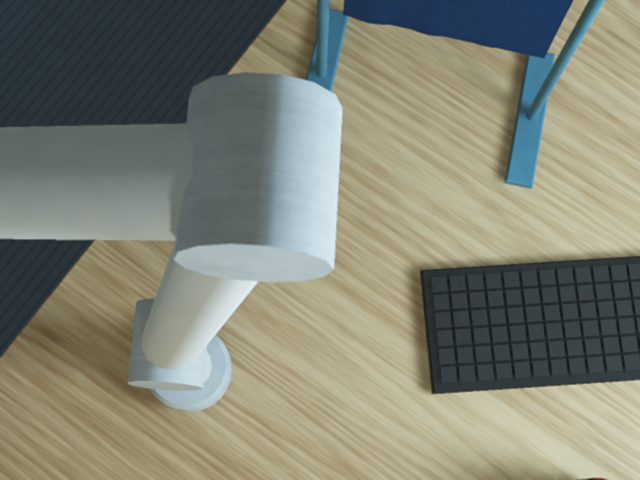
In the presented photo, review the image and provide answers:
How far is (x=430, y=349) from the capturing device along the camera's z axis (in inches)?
41.27

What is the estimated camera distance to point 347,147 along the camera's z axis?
1.118 meters

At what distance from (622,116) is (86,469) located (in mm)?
690

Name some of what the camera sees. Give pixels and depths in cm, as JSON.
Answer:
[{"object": "keyboard", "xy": [532, 324], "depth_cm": 105.3}]

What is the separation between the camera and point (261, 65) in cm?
114.2

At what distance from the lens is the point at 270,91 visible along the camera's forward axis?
403mm

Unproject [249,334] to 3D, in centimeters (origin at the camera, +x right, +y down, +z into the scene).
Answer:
(-7.4, 9.9, 106.4)

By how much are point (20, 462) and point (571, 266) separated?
23.79 inches

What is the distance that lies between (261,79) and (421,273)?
686 millimetres

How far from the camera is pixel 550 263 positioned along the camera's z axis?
107.3 centimetres

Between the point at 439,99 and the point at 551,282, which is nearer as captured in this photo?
the point at 551,282

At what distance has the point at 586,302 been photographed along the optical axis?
3.485ft

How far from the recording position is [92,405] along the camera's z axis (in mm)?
1043

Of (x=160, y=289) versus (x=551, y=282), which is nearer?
(x=160, y=289)

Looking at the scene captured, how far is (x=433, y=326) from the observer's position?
1054 mm

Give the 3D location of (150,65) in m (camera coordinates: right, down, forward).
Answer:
(-0.301, -0.310, 1.802)

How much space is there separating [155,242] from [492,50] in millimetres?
435

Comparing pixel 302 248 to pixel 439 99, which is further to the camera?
pixel 439 99
